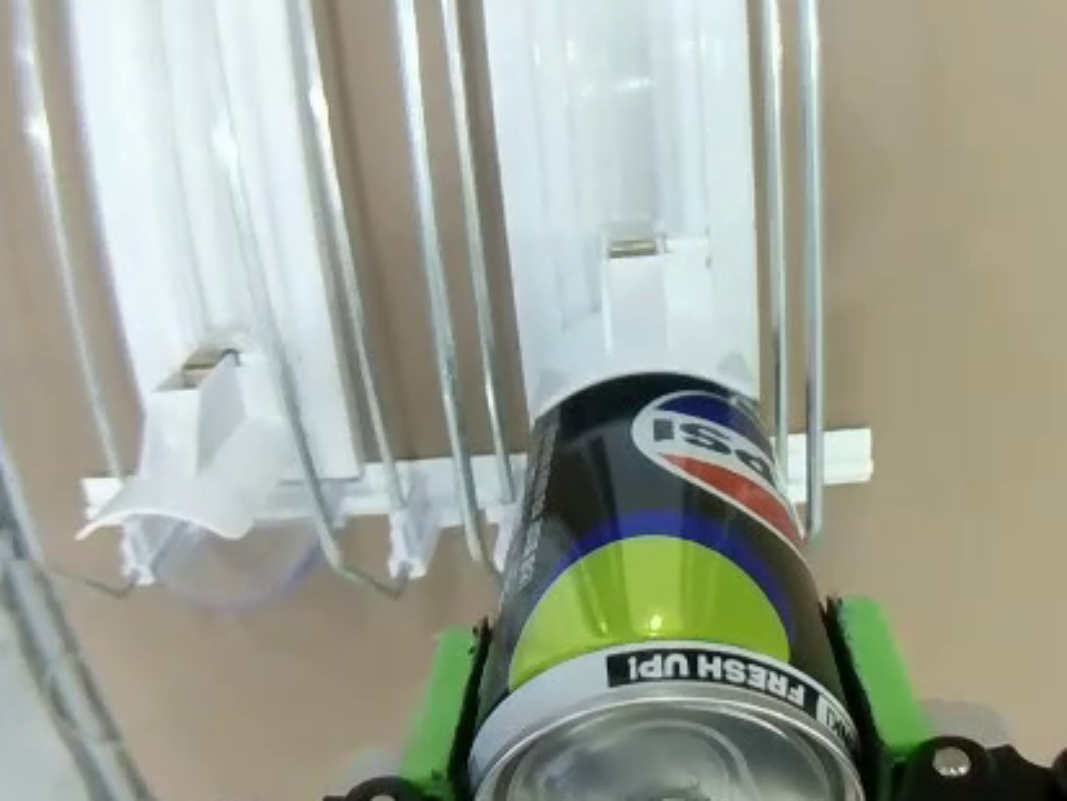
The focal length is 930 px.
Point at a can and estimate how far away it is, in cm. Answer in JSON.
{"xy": [665, 740], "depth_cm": 10.8}
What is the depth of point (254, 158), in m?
0.230
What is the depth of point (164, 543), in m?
0.247
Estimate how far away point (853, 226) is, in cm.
24.8
